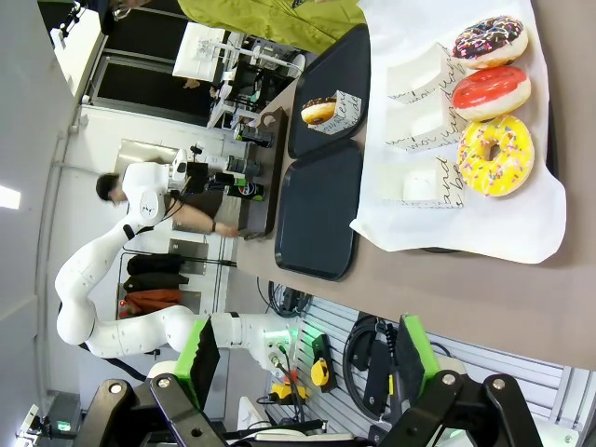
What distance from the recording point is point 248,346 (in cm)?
104.0

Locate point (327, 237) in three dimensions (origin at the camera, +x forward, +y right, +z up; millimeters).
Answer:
(640, 65, -7)

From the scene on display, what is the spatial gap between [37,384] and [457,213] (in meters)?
5.00

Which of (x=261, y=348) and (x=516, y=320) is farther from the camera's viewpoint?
(x=261, y=348)

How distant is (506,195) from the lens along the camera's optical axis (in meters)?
0.30

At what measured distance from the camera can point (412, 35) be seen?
431 mm

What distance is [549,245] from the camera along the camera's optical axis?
0.786 feet

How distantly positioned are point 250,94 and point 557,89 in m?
3.17

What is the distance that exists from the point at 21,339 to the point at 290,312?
3.70m

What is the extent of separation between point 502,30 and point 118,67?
16.065 ft

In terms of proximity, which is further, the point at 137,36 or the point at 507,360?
the point at 137,36

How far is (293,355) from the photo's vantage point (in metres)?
1.02

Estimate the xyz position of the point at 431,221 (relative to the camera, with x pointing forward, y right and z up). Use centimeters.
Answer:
(39.4, 17.0, 1.6)

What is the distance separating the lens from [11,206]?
8.027ft

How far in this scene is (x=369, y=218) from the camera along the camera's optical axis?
1.555 feet

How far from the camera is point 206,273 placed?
423.7 centimetres

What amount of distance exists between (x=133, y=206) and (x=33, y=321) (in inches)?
151.02

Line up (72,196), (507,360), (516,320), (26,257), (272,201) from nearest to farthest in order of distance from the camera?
(516,320)
(507,360)
(272,201)
(26,257)
(72,196)

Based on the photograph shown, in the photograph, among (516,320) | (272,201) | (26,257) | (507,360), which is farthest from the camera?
(26,257)

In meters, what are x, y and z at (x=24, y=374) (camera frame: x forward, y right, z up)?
(2.865, -3.187, -1.672)

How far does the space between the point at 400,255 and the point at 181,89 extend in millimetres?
4520

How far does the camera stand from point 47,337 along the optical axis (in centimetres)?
356.6

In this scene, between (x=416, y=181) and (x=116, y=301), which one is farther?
(x=116, y=301)
